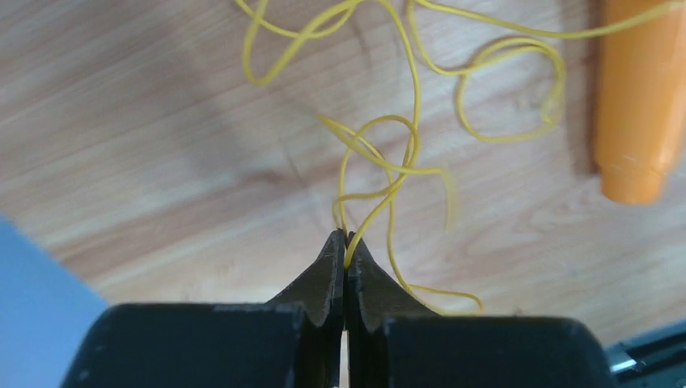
- Please tell me the depth of the surface at (544, 159) as seen from the camera.
A) 7.0 inches
B) 3.8 inches
- A)
- How far back from the lens is the surface at (579, 168)?
A) 7.2 inches
B) 3.4 inches
- A)
- What distance is the surface at (587, 82) from the camera at?
A) 6.2 inches
B) 9.3 inches
C) 4.1 inches
- A)
- distance from camera to the surface at (170, 128)?
A) 3.0 inches
B) 5.6 inches
C) 10.2 inches
- B)
- does the surface at (337, 297) exceed 2 inches in distance from the camera
A) No
B) Yes
- B)
- Tell me how far into the scene the surface at (645, 340) sits, measured from the camera.
A) 5.9 inches
B) 11.6 inches
- B)
- Checking: how far is the surface at (579, 168) from the surface at (645, 340)?
A) 8.6 inches
B) 15.9 inches
- A)
- Need depth of the surface at (595, 69) from the camera.
A) 6.1 inches
B) 3.3 inches
- A)
